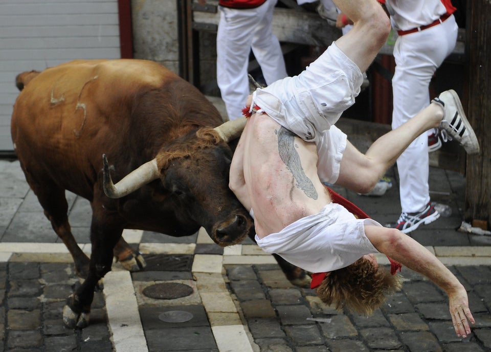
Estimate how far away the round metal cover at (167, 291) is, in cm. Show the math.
Opposite edges: (142, 291), (193, 291)
True size ≈ 38.4 cm
Apparent size = 193 - 142 = 51 px
Focal length ≈ 1400 px
Depth = focal length * true size / apparent size = 1400 * 38.4 / 51 = 1054.1 cm
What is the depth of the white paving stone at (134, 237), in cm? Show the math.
Opposite edges: (122, 235), (142, 236)
True size ≈ 17.8 cm
Apparent size = sqrt((142 - 122)^2 + (236 - 235)^2) = 20 px
Depth = focal length * true size / apparent size = 1400 * 17.8 / 20 = 1246.0 cm
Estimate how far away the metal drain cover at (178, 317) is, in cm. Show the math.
Opposite edges: (158, 316), (193, 316)
True size ≈ 24.1 cm
Apparent size = 193 - 158 = 35 px
Depth = focal length * true size / apparent size = 1400 * 24.1 / 35 = 964.0 cm
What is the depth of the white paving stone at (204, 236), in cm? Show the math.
Opposite edges: (196, 242), (214, 242)
True size ≈ 15.3 cm
Apparent size = 214 - 196 = 18 px
Depth = focal length * true size / apparent size = 1400 * 15.3 / 18 = 1190.0 cm
